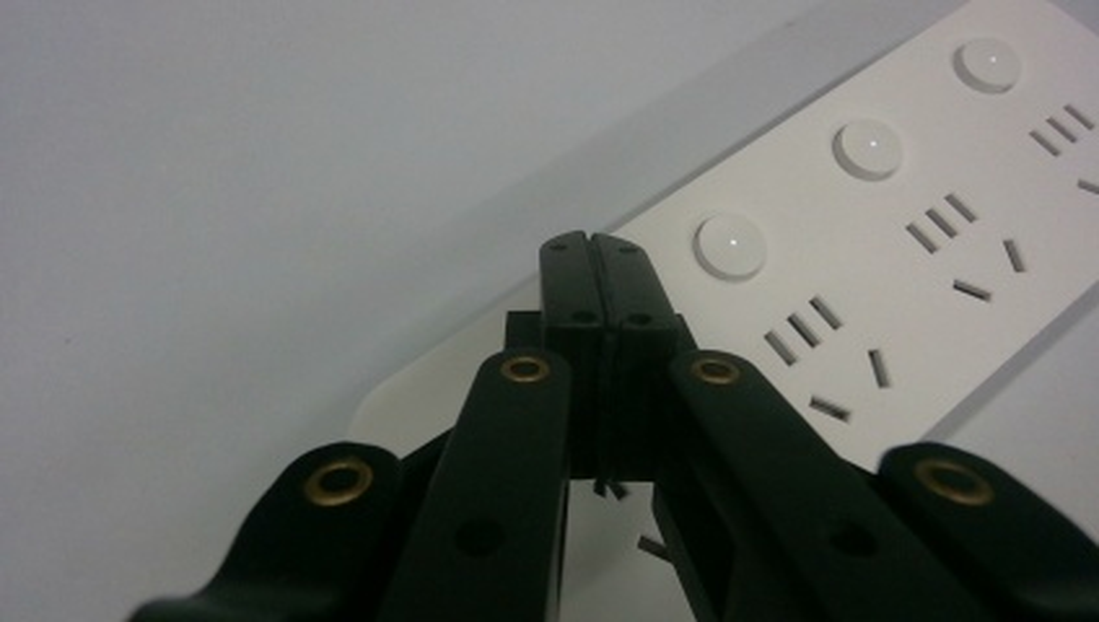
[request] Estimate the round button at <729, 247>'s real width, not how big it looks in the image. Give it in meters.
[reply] 0.015 meters
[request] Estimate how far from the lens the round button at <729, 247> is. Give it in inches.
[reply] 4.5 inches
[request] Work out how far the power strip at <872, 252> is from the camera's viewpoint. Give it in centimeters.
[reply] 11.8 centimeters
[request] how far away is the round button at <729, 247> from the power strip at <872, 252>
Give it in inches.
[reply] 1.2 inches
